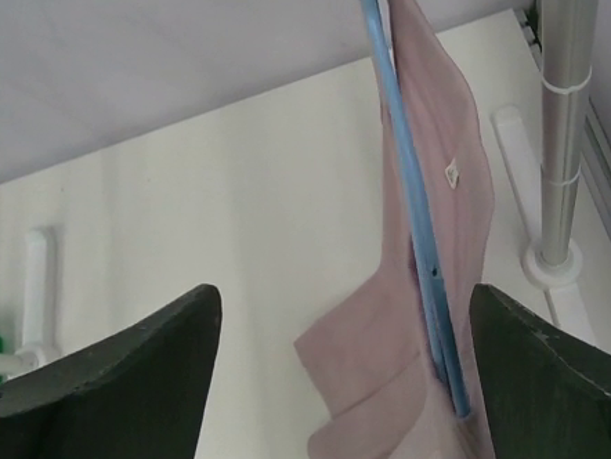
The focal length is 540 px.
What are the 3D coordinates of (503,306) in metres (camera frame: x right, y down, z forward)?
(0.044, 0.017, 0.117)

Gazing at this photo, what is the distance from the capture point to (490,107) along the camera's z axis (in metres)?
0.62

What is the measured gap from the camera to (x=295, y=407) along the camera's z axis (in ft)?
1.94

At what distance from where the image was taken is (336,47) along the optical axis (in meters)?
0.69

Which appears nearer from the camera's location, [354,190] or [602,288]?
[602,288]

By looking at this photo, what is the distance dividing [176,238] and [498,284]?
40.1cm

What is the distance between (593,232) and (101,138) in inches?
25.78

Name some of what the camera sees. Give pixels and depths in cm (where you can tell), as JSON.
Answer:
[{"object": "rack post", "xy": [566, 61], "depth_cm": 21.5}, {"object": "hanger", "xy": [400, 144]}]

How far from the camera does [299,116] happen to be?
710mm

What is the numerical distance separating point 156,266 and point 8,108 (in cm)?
27.0

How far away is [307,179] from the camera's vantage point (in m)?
0.68

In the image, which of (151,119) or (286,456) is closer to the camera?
(286,456)

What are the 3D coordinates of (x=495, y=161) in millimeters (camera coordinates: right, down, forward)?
(218, -78, 601)

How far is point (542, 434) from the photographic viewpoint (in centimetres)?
9.0

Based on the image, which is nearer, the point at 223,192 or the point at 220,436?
the point at 220,436

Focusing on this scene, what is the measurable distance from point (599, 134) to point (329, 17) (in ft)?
1.14

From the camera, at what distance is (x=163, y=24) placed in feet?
2.03

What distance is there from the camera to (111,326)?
703 millimetres
